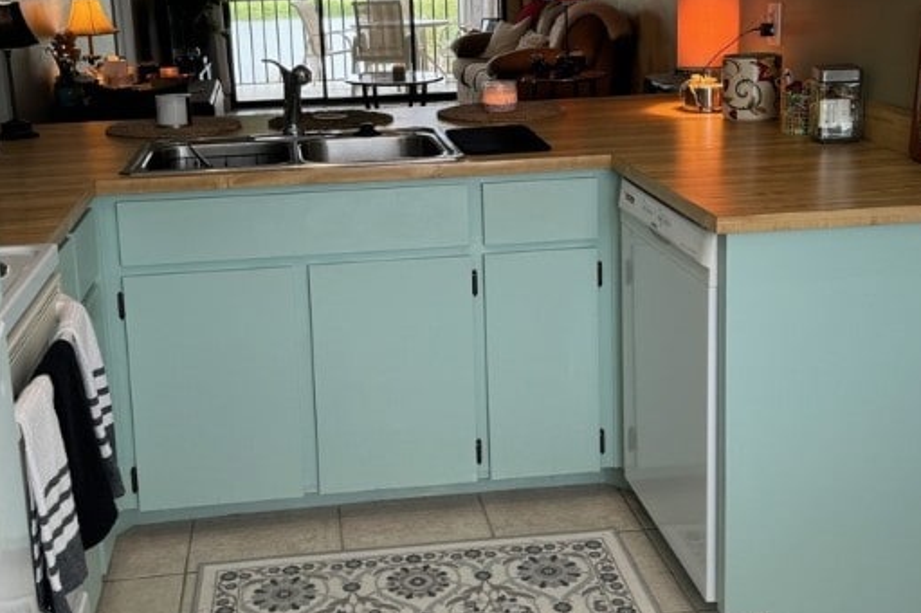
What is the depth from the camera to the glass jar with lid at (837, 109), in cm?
284.8
